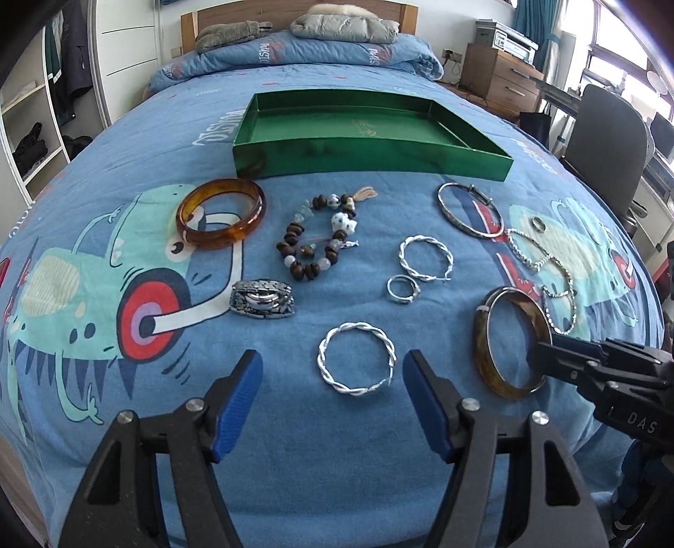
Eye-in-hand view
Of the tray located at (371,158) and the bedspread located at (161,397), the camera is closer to the bedspread.
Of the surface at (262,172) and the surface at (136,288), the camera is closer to the surface at (136,288).
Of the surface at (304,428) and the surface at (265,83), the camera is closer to the surface at (304,428).
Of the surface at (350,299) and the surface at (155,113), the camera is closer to the surface at (350,299).
